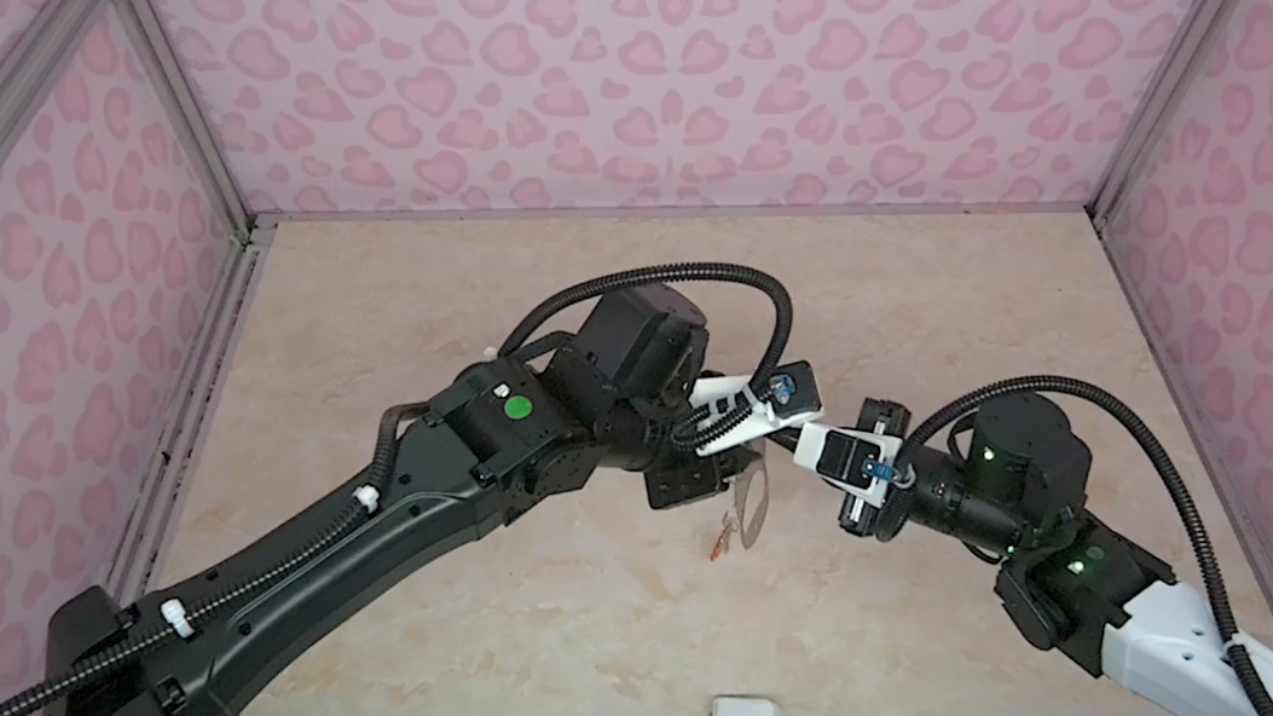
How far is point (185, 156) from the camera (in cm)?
113.6
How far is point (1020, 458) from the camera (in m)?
0.57
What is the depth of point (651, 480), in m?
0.65
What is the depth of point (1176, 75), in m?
1.07
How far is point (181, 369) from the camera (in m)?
1.13
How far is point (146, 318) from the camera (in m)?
1.06
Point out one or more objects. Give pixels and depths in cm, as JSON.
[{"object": "small white plastic object", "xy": [736, 714], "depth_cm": 81.0}]
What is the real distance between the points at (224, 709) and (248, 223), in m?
0.93
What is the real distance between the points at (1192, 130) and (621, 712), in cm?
93.4
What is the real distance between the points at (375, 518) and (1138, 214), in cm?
111.8
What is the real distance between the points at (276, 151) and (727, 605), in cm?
79.5
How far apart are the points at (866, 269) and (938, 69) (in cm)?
25.9
